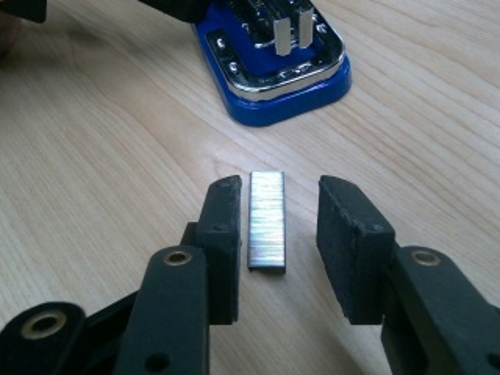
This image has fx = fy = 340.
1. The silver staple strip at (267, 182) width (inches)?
0.4
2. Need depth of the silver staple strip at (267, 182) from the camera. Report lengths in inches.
4.4
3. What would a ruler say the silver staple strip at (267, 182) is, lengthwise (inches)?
1.2
